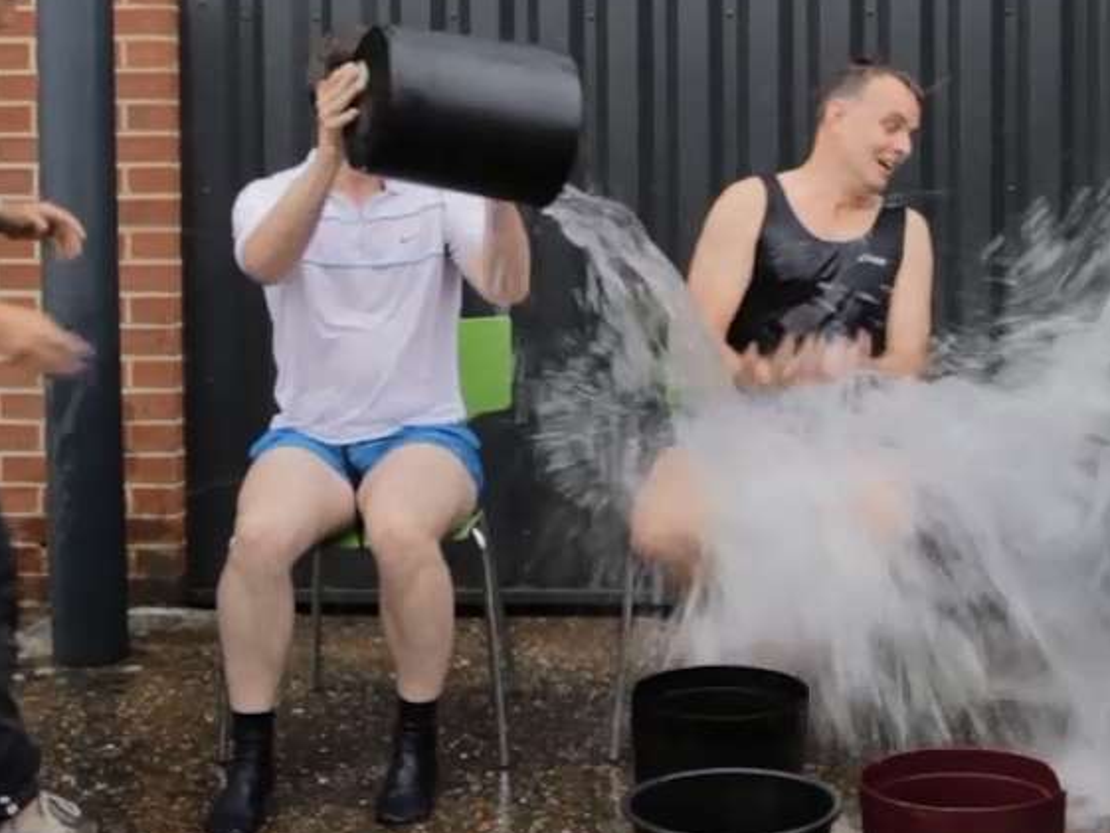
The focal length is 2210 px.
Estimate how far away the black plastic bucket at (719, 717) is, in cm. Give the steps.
Opposite edges: (628, 726), (809, 714)
Physical size ≈ 30.0 cm
Size in the image = √((809 - 628)² + (726 - 714)²) = 181 px
Distance from the camera = focal length × physical size / size in the image = 2210 × 30.0 / 181 = 366.3 cm
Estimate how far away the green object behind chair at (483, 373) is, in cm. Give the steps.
Opposite edges: (484, 315), (490, 415)
Physical size ≈ 21.2 cm
Size in the image = √((490 - 484)² + (415 - 315)²) = 100 px
Distance from the camera = focal length × physical size / size in the image = 2210 × 21.2 / 100 = 468.5 cm
